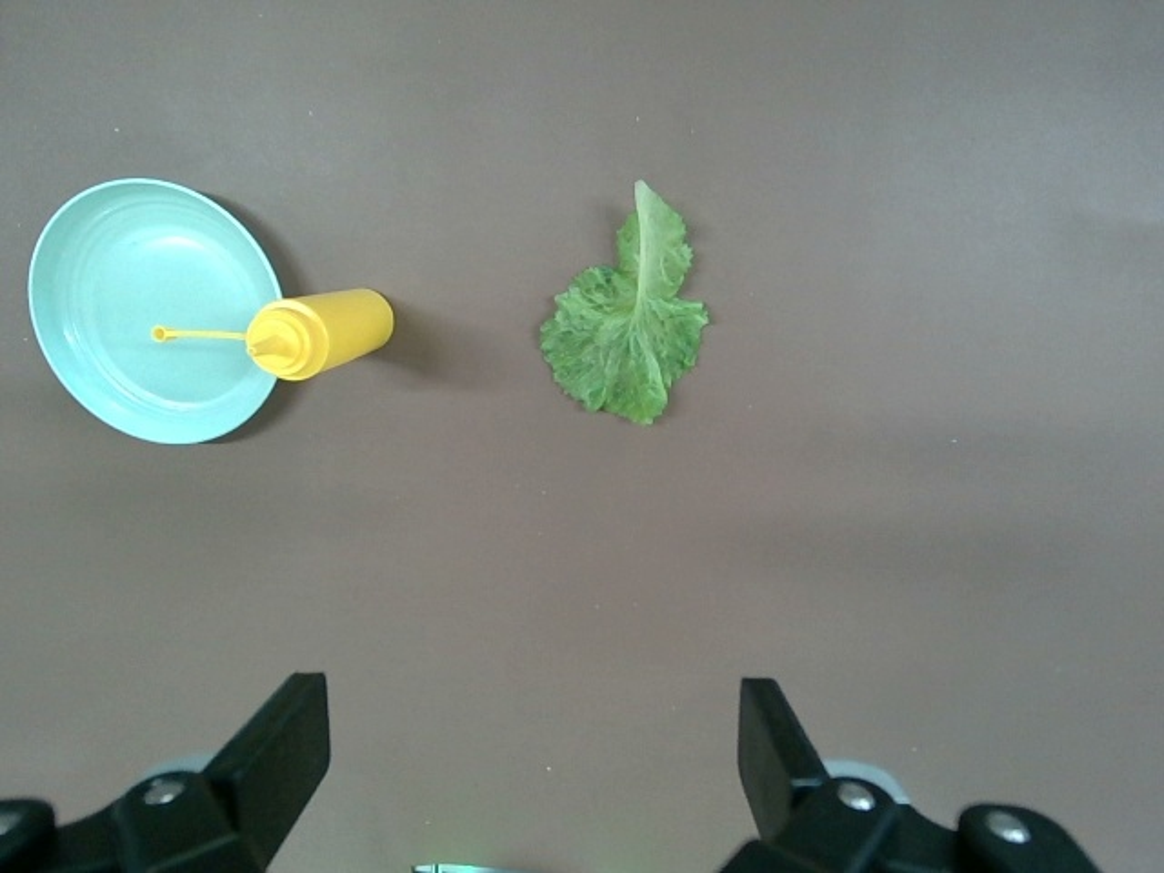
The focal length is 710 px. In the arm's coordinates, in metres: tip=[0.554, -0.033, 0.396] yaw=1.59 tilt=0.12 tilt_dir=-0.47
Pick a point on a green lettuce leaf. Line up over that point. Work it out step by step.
Green lettuce leaf: at (621, 337)
Going straight down, the gripper lands at: (596, 404)
Error right in the picture ~ 0.019 m
Error up in the picture ~ 0.053 m
Picture right, in the arm's axes = (cos(yaw), sin(yaw)) = (cos(1.59), sin(1.59)) = (-0.019, 1.000)
Picture up, in the arm's axes = (-sin(yaw), cos(yaw)) = (-1.000, -0.019)
Move = error right * picture right + error up * picture up = 0.019 * (-0.019, 1.000) + 0.053 * (-1.000, -0.019) = (-0.053, 0.018) m
New position = tip + move = (0.554, -0.033) + (-0.053, 0.018) = (0.501, -0.015) m
Length of the move = sqrt((-0.053)**2 + 0.018**2) = 0.056 m
Lined up before moving (within 0.02 m)? 0.056 >= 0.02, so no
